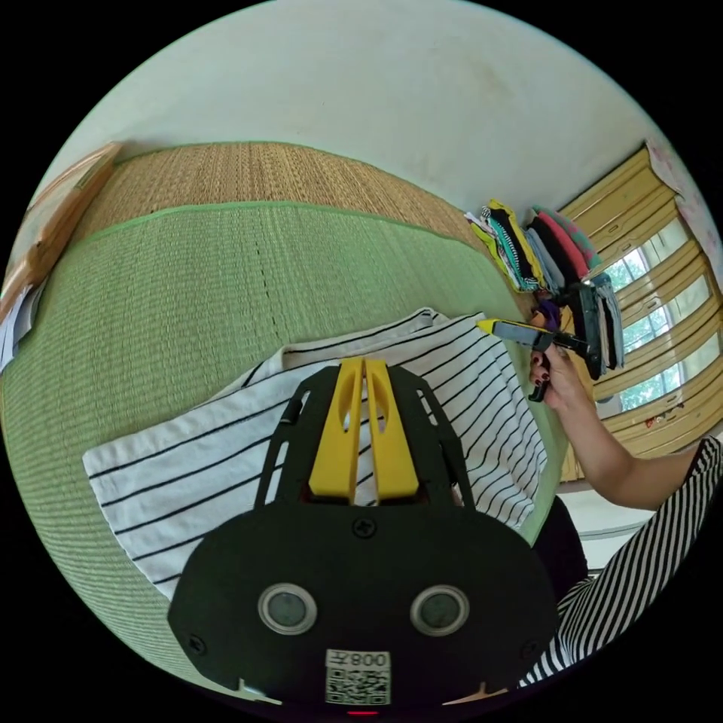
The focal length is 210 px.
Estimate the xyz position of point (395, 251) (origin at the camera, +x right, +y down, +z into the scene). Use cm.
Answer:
(5.8, -21.8, 36.4)

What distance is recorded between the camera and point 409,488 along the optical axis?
0.062 meters

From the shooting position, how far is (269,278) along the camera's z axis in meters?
0.222

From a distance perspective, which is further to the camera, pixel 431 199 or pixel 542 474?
pixel 431 199

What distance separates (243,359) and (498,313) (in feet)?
2.059

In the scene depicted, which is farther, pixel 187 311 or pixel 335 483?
pixel 187 311

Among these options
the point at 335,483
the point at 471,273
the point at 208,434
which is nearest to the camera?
the point at 335,483

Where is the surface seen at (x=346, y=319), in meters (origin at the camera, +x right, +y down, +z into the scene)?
(-0.023, -0.058, 0.256)

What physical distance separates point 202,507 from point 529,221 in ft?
5.985

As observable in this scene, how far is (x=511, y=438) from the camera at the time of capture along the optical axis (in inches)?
12.64

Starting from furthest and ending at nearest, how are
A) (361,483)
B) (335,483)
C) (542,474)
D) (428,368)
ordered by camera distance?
(542,474)
(428,368)
(361,483)
(335,483)

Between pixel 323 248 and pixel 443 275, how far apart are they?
27.5cm

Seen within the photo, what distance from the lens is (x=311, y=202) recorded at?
0.302 meters

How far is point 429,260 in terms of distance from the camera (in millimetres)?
418

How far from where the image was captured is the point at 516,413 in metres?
0.361

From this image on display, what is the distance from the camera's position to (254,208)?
0.241 metres

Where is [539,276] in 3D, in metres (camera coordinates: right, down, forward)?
(0.688, -0.359, 0.625)

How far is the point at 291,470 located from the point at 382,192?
0.625 m

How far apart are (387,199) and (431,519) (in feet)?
1.995

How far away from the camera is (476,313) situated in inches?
16.98

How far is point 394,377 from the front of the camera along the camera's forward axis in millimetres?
109

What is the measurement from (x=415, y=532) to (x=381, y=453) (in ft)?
0.104

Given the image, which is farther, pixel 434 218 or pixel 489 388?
pixel 434 218
